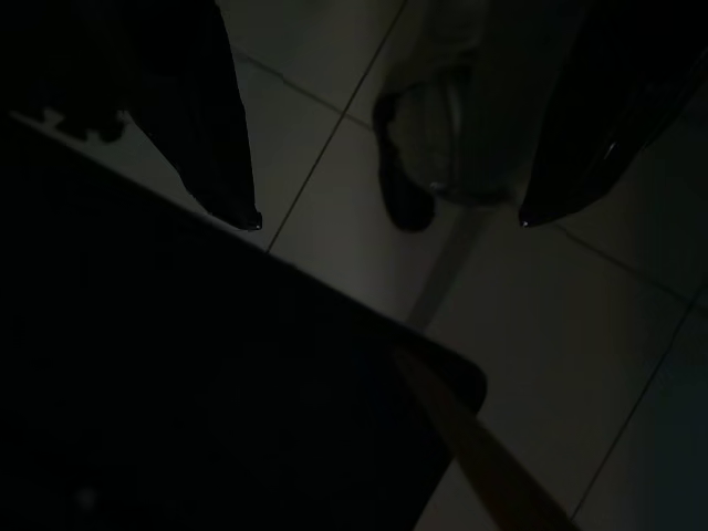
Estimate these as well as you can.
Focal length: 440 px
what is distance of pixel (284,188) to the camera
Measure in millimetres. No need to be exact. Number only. 629
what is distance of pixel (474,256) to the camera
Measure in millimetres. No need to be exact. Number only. 630
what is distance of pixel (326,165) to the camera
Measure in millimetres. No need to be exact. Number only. 625
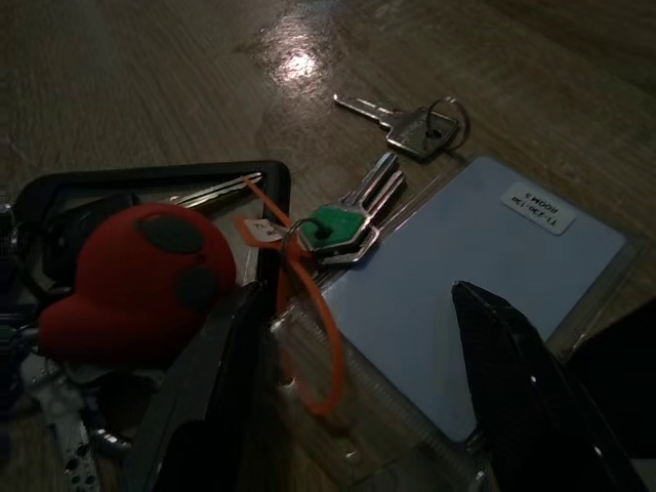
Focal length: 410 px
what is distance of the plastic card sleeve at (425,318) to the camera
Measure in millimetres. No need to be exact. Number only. 112
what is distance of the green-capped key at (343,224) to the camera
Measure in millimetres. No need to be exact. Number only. 126
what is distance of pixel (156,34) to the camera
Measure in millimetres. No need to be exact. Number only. 231
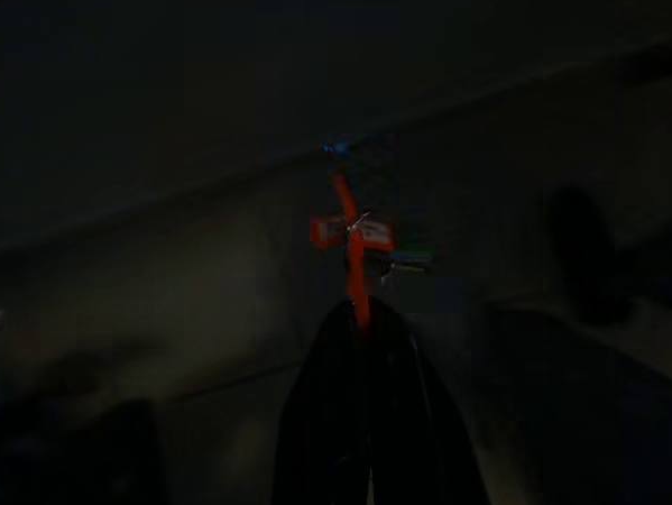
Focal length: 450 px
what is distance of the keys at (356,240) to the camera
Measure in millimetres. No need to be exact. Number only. 117
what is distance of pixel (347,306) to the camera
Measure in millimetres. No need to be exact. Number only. 104
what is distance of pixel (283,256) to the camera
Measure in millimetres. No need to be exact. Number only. 590
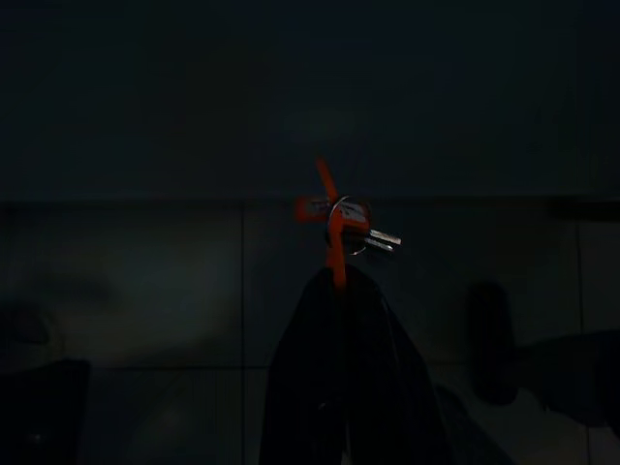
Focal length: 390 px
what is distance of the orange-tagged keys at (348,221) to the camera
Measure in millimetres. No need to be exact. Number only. 106
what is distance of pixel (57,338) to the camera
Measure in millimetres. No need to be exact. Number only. 608
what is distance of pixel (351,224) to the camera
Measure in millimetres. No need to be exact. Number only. 108
